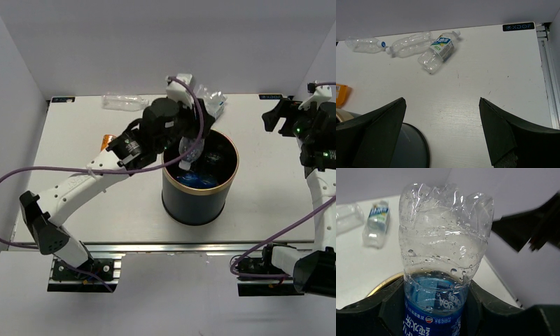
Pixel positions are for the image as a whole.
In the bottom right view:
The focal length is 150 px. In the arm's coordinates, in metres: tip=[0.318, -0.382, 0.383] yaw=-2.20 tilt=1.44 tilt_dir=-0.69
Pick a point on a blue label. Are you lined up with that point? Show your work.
Blue label: at (435, 284)
Going straight down, the gripper lands at: (393, 328)
Error right in the picture ≈ -0.012 m (as if seen from straight overhead; perspective puts the point's pixel right of the landing spot)
Error up in the picture ≈ -0.020 m (as if seen from straight overhead; perspective puts the point's pixel above the landing spot)
Picture right, in the arm's axes = (cos(yaw), sin(yaw)) = (cos(-2.20), sin(-2.20)) = (-0.589, -0.808)
Picture up, in the arm's axes = (-sin(yaw), cos(yaw)) = (0.808, -0.589)
Move = error right × picture right + error up × picture up = -0.012 × (-0.589, -0.808) + (-0.020) × (0.808, -0.589) = (-0.009, 0.021) m
Goal = tip + move = (0.318, -0.382) + (-0.009, 0.021) = (0.309, -0.361) m
Length of the move = √((-0.009)² + 0.021²) = 0.023 m
Lined up (within 0.02 m)? 0.023 ≥ 0.02, so no
